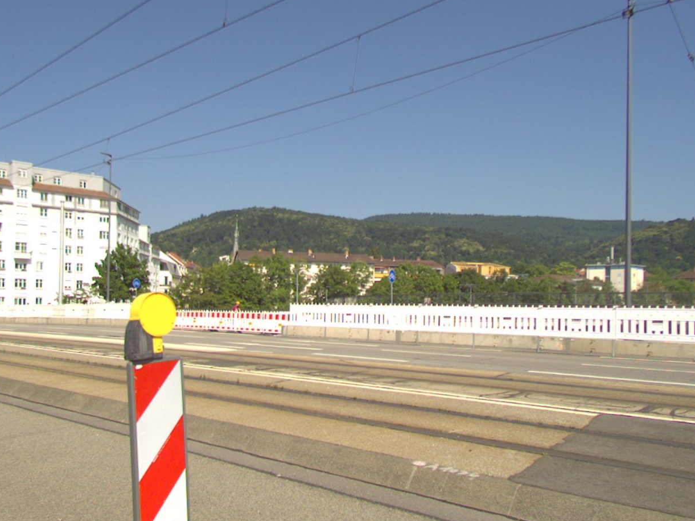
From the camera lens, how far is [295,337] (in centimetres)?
2469

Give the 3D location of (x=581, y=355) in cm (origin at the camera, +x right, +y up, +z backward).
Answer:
(708, -285, -1801)

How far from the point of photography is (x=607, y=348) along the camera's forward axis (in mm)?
17647

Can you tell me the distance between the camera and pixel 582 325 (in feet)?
59.9

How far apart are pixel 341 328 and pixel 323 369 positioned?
42.2ft

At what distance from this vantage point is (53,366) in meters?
10.6

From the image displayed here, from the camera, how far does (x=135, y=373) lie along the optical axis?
951 cm

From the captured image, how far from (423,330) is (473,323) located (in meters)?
1.94

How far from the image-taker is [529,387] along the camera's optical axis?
8.61m

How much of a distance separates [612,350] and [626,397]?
418 inches

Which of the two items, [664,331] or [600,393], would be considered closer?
[600,393]

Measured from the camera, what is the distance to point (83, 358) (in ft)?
39.3

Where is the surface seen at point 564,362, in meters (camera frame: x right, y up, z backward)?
(5.62, -2.61, -15.30)

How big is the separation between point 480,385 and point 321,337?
50.9ft

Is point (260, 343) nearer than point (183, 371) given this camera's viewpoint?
No

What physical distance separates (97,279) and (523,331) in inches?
2781

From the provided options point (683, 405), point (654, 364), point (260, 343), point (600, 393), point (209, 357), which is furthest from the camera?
point (260, 343)

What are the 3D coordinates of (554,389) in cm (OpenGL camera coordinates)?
(298, -184, -851)

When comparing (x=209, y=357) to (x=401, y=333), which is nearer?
(x=209, y=357)

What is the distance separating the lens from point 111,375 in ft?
30.5

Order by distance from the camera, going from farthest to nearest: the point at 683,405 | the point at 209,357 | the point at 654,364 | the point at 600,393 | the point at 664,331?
1. the point at 664,331
2. the point at 654,364
3. the point at 209,357
4. the point at 600,393
5. the point at 683,405

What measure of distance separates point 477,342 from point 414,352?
9.23ft

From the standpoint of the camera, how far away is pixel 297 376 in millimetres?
9340
